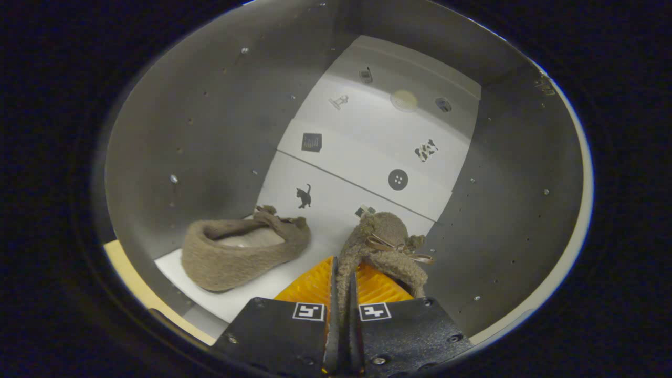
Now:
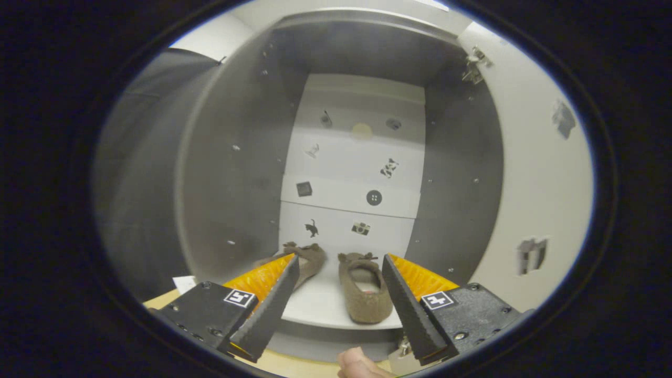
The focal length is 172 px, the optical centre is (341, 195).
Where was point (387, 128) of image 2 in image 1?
[435, 107]
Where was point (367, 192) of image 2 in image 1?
[391, 170]
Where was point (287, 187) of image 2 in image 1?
[291, 135]
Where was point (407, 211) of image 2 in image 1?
[429, 209]
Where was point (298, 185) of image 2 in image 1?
[306, 135]
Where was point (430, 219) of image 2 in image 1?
[460, 227]
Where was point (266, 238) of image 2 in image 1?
[241, 192]
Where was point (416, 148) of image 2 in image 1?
[461, 140]
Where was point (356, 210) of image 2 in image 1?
[370, 188]
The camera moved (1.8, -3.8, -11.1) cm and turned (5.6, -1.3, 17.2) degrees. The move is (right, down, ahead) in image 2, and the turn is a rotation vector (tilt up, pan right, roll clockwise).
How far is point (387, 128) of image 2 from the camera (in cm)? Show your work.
Same point in image 1: (435, 107)
Lens distortion: too large to triangulate
Depth by eye: about 40.0 cm
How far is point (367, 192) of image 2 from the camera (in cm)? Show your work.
Same point in image 1: (391, 170)
Lens distortion: small
Without the rotation = (391, 170) rotated by (-5.6, 1.3, -17.2) degrees = (387, 173)
Disparity in x = 387 - 367 = 20 px
Pixels from centre = 387 - 341 = 46 px
Depth = (focal length * move right - pixels from centre * move ahead) / disparity = (172 * 1.8 - 46 * (-11.1)) / 20 = (309.6 - (-510.6)) / 20 = 820.2 / 20 = 41.0 cm
